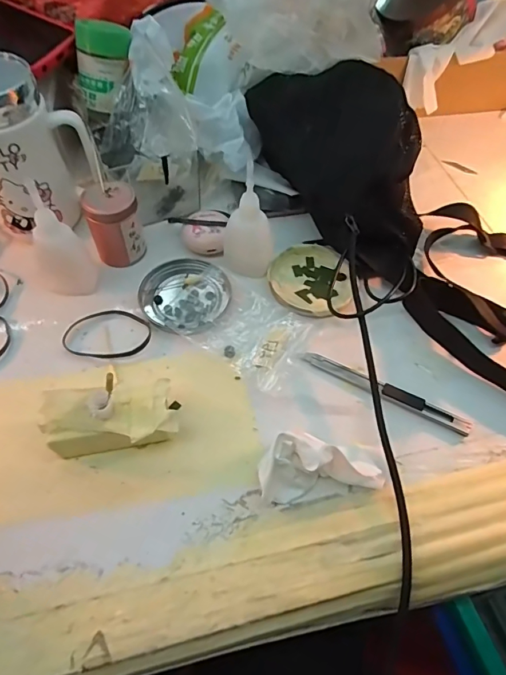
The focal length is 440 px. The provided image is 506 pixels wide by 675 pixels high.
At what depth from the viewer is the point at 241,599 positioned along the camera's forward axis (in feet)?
0.86

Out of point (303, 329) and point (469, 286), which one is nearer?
point (303, 329)

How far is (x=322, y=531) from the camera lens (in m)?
0.28

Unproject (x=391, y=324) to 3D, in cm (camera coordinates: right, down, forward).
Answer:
(12.0, -1.2, 38.1)

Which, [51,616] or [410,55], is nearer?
[51,616]

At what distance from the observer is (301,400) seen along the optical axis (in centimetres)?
34.1

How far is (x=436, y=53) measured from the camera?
1.626 feet

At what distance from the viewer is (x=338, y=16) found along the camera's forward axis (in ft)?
1.42

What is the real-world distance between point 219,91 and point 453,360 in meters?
0.36

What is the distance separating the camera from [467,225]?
0.43 meters

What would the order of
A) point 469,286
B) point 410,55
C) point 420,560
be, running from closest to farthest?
point 420,560 → point 469,286 → point 410,55

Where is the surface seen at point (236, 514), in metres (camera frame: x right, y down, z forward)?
(-0.011, 0.118, 0.291)

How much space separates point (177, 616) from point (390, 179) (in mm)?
361

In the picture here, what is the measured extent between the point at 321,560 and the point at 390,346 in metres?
0.18

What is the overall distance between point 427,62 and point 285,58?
0.606 feet

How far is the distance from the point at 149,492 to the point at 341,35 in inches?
18.52

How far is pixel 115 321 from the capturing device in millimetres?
374

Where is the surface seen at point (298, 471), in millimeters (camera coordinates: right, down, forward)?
(30, 89, 293)

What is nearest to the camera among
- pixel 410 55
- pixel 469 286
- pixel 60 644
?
pixel 60 644

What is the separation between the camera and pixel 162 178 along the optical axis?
0.40 metres

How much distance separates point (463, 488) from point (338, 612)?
0.12 metres

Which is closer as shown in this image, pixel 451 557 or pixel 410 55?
pixel 451 557

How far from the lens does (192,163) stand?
40.9 cm
